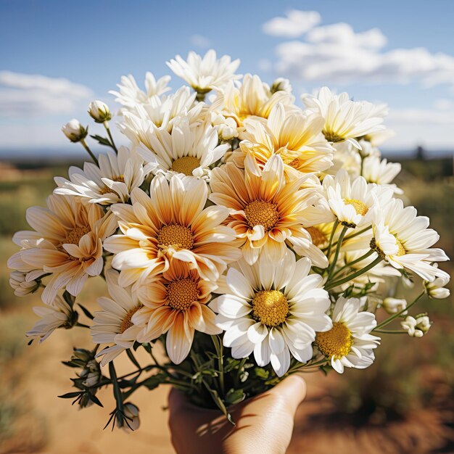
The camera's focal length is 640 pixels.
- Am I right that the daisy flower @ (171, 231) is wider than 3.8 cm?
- yes
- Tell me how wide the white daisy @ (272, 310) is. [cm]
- Around 6.4 cm across.
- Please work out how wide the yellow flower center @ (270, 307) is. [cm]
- 2.2 cm
